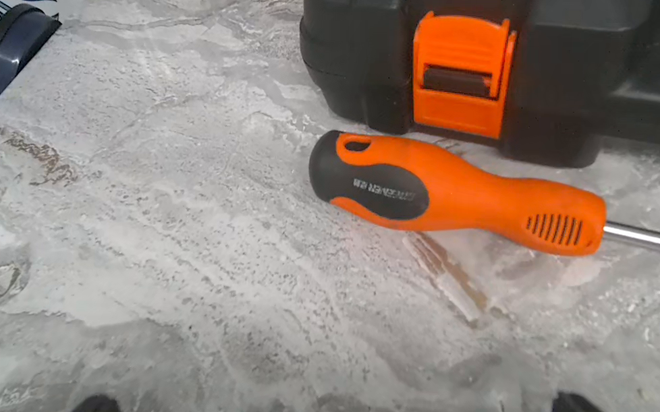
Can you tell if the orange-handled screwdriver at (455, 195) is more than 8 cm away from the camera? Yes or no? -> yes
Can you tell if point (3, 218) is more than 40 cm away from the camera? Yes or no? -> no
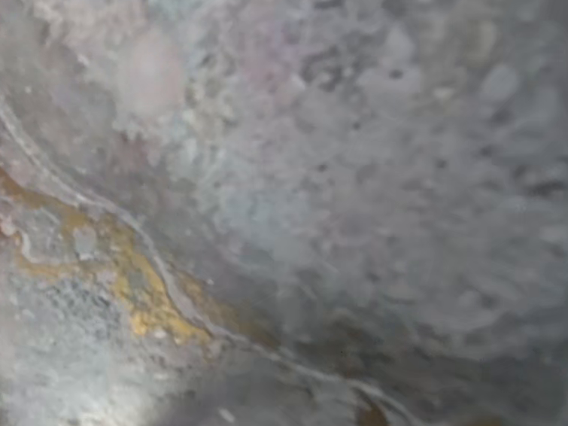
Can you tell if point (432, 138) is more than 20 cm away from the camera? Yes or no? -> no
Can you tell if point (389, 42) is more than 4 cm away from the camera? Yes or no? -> yes
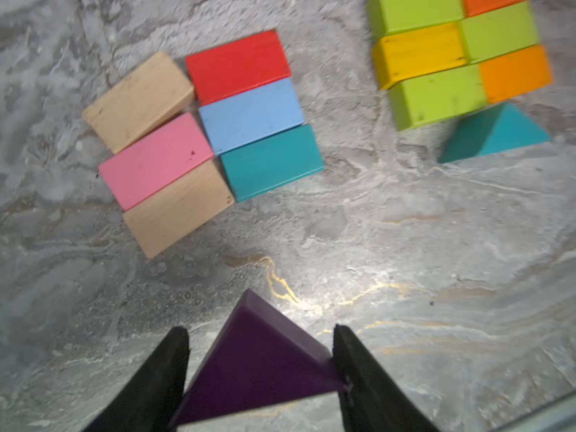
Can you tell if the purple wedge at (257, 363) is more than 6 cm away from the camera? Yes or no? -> yes
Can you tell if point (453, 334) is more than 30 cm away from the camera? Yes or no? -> no
